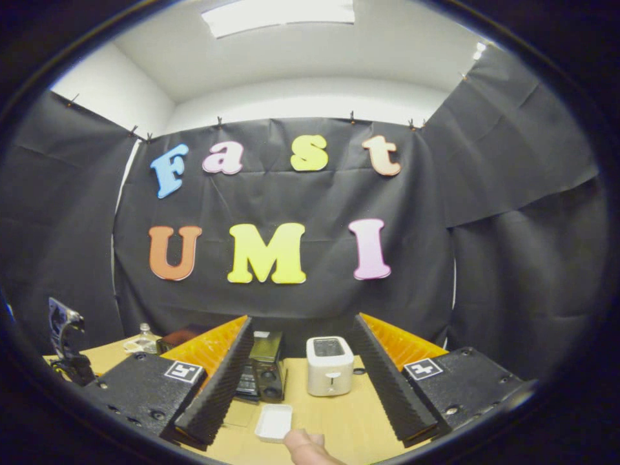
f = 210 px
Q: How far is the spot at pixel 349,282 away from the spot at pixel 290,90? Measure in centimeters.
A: Estimated: 173.6 centimeters.
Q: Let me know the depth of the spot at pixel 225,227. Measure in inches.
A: Depth: 36.9 inches.
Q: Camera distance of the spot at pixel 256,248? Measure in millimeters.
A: Somewhere near 931 millimeters.
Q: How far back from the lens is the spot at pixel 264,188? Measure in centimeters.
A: Maybe 100.5 centimeters.
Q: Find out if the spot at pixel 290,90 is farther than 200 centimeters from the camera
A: no
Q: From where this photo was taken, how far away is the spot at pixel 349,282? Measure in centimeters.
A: About 88.6 centimeters.
